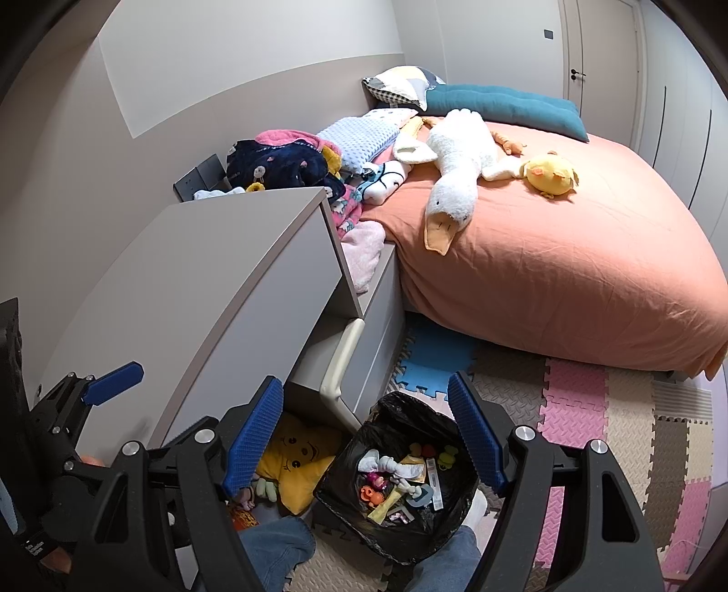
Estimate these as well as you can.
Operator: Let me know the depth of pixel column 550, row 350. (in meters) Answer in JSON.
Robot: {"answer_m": 0.829}
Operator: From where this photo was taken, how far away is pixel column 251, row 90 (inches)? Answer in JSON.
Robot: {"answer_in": 26.7}
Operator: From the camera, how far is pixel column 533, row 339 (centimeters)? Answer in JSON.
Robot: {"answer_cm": 82.2}
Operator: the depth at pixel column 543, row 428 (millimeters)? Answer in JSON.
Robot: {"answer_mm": 732}
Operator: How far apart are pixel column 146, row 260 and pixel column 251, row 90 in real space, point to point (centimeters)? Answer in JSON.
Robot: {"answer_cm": 70.7}
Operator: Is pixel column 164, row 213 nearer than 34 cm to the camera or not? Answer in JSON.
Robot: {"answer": false}
